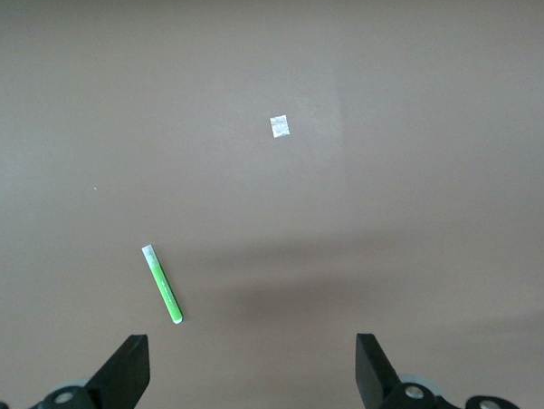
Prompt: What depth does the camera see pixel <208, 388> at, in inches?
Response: Somewhere near 22.4 in.

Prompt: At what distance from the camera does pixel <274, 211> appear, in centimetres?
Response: Somewhere near 53.7 cm.

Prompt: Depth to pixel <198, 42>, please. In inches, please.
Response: Estimated at 20.4 in.

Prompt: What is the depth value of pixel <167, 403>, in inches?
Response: Approximately 22.7 in.

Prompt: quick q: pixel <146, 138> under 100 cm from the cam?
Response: yep

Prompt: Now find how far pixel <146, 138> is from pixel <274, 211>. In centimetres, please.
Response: About 22.6 cm.

